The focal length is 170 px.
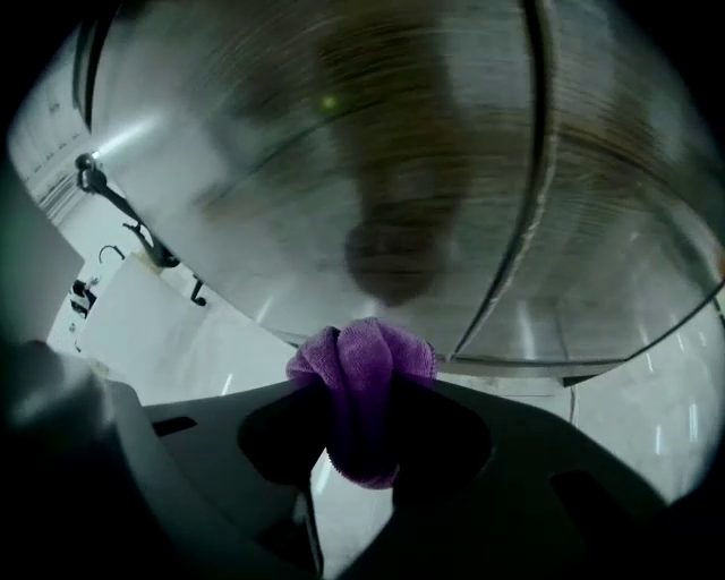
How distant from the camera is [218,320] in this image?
28.22 inches

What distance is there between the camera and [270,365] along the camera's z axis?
516 millimetres

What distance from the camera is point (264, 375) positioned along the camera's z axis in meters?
0.498

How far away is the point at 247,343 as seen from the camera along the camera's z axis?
58.5 cm

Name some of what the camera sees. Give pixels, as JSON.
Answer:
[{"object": "purple cloth", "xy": [364, 354]}, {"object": "cabinet door", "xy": [283, 170]}]

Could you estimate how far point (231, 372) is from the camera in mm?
524

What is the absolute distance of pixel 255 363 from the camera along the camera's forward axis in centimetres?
53.0
